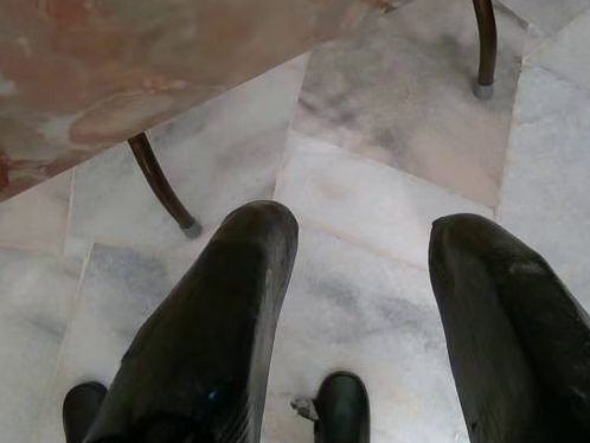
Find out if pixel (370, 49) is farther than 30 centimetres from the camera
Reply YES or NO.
YES
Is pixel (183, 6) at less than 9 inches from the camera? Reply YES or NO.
NO
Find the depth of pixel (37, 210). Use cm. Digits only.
73.8
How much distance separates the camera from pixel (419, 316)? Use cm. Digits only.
64.7
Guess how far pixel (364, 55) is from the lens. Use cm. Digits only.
71.5
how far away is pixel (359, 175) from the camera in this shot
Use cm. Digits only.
68.7
